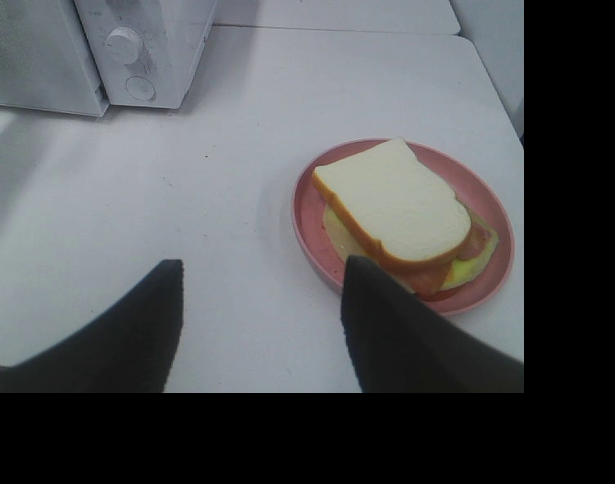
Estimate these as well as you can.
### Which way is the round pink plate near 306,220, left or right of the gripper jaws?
Right.

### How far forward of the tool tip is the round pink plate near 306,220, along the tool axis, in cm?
27.0 centimetres.

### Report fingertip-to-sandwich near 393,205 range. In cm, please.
27.3 centimetres.

